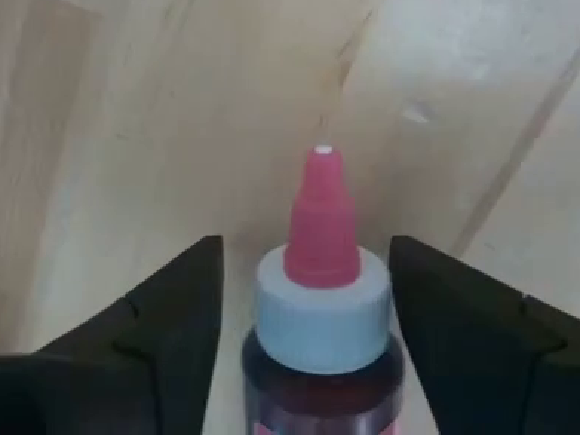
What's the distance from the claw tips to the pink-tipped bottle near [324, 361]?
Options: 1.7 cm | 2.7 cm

2.7 cm

